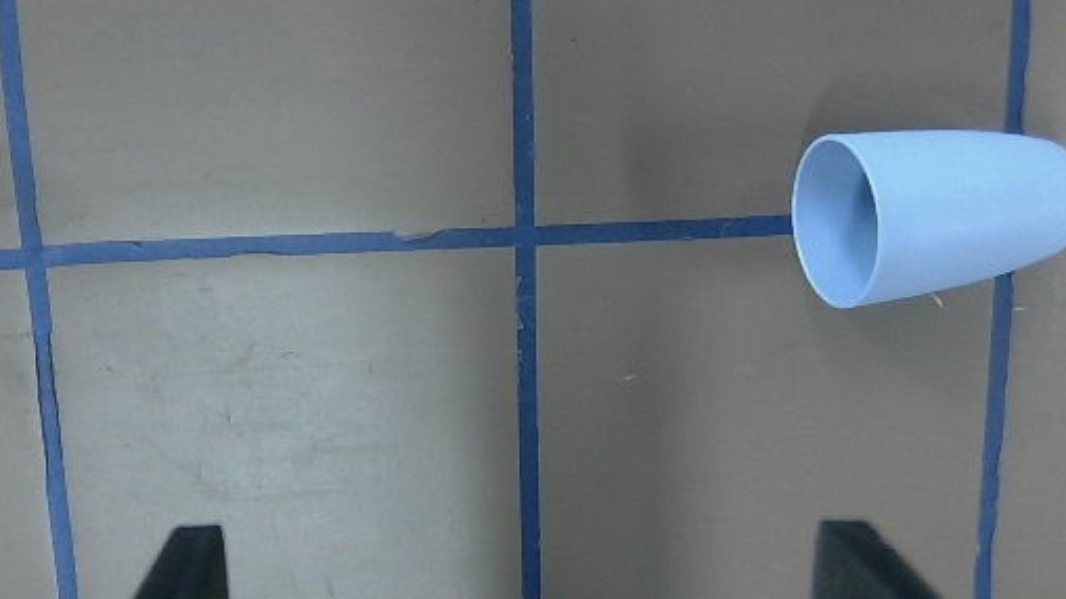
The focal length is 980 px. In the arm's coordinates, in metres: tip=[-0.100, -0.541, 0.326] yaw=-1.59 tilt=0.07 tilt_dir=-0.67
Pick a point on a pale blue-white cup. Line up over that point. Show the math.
Pale blue-white cup: at (903, 214)
Where the gripper would land: (459, 286)
Error right in the image ≈ 0.182 m
Error up in the image ≈ 0.036 m
Image right, in the arm's axes = (cos(yaw), sin(yaw)) = (cos(-1.59), sin(-1.59)) = (-0.019, -1.000)
Image up, in the arm's axes = (-sin(yaw), cos(yaw)) = (1.000, -0.019)
Move = error right · image right + error up · image up = 0.182 · (-0.019, -1.000) + 0.036 · (1.000, -0.019) = (0.033, -0.183) m
Target = tip + move = (-0.100, -0.541) + (0.033, -0.183) = (-0.067, -0.724) m
Distance to move = √(0.033² + (-0.183)²) = 0.186 m
Already lined up (within 0.02 m)? 0.186 ≥ 0.02, so no
